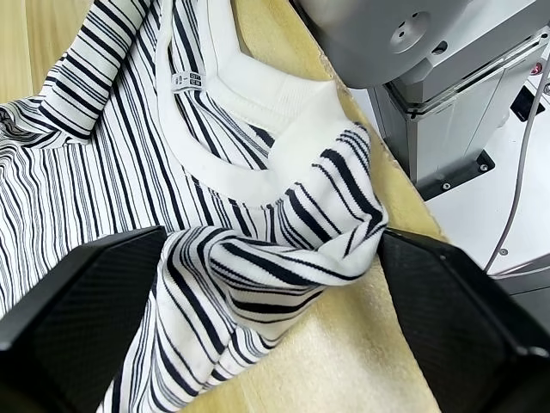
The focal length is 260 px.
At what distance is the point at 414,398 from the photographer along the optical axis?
8.9cm

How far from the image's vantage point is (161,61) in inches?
5.79

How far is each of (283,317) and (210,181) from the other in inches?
2.73

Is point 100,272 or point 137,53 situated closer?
point 100,272

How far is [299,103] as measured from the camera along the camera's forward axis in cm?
10.3

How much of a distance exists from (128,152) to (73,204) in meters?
0.057

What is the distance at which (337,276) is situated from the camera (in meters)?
0.073

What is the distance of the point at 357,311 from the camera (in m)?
0.099

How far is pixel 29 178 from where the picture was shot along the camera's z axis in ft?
0.655

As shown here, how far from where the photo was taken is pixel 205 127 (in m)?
0.129

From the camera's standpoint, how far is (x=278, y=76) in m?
0.108

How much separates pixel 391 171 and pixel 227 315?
3.27 inches

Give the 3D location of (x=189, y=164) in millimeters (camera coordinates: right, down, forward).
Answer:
(-44, -28, 130)

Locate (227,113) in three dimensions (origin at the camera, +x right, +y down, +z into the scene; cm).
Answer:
(-2.4, -5.2, 12.5)

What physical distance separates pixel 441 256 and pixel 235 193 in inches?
3.18

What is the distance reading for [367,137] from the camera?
0.094 meters

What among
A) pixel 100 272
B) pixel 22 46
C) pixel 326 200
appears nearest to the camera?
pixel 100 272

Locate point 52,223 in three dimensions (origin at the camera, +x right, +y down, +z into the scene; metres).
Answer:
(-0.155, 0.002, 0.180)

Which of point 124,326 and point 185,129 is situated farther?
point 185,129

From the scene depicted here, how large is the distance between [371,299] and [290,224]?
42 millimetres

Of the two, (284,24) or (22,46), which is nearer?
(284,24)

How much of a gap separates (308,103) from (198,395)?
0.134m

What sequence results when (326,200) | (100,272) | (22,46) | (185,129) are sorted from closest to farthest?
(100,272)
(326,200)
(185,129)
(22,46)
